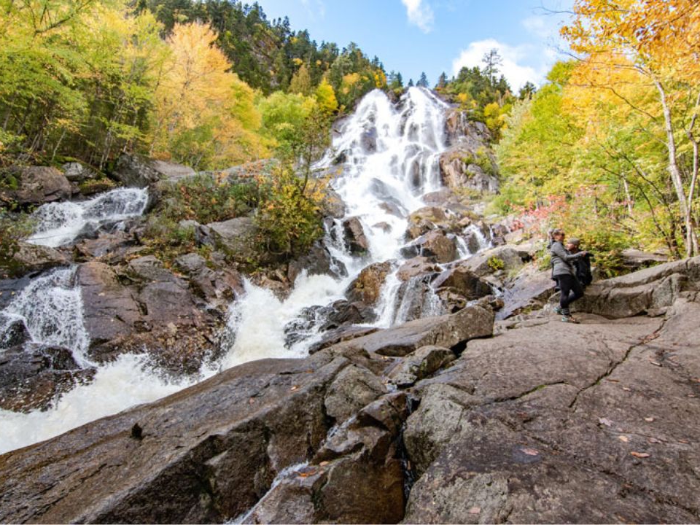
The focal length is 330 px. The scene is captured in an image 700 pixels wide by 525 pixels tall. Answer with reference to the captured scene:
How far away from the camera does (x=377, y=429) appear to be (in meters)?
3.17

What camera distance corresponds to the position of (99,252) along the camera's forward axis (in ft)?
33.5

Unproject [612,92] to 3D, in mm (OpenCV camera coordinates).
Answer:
(6683, -4321, 8365)

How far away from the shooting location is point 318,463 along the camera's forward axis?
3.02 metres

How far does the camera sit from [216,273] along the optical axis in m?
10.5

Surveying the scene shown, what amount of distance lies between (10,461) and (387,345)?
5159mm

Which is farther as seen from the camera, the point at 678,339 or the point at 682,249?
the point at 682,249

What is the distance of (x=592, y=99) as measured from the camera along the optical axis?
9702 mm

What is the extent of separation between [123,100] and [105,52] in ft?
7.32

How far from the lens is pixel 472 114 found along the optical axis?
39.3m

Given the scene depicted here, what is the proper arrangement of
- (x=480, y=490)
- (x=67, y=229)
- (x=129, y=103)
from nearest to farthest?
(x=480, y=490) → (x=67, y=229) → (x=129, y=103)

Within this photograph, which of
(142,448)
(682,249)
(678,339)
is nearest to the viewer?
(142,448)

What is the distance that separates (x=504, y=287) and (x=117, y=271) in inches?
444

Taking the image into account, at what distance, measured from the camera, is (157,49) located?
615 inches

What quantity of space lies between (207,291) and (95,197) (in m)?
8.16

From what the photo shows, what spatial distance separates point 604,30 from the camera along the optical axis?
589cm

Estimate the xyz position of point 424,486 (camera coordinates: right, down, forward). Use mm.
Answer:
(548, 1657, 2423)

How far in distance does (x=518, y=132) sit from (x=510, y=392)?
18.9m

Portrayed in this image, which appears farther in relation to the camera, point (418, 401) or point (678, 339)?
point (678, 339)

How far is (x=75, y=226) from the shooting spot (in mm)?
12019

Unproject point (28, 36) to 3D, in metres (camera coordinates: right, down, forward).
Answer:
(-7.89, -5.56, 8.04)

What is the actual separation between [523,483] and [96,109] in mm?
19642

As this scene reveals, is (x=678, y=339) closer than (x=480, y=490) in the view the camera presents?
No
